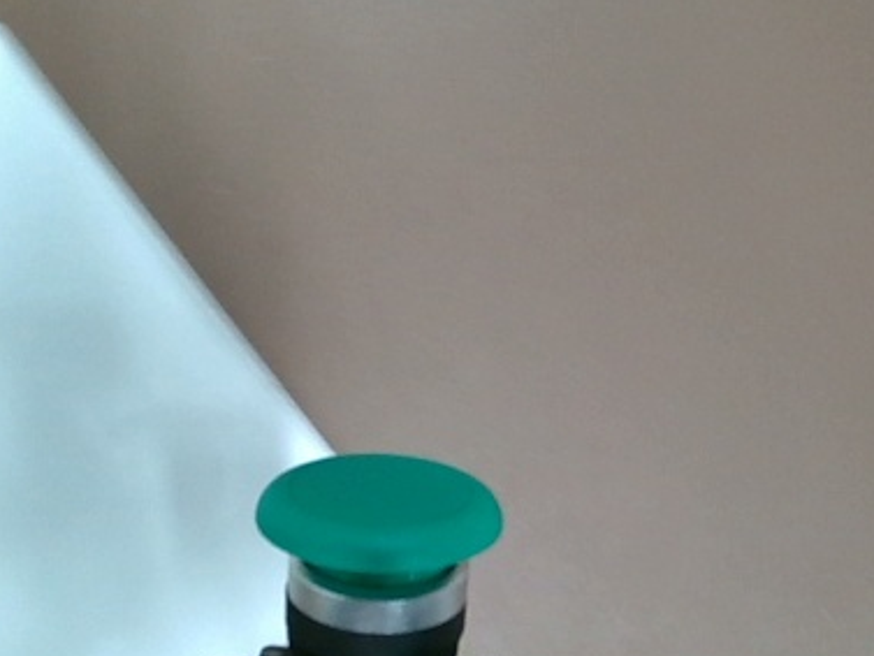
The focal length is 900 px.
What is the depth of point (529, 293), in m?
0.407
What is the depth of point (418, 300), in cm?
40.2
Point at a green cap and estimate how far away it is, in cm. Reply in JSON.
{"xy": [376, 527], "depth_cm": 13.0}
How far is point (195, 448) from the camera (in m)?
0.322
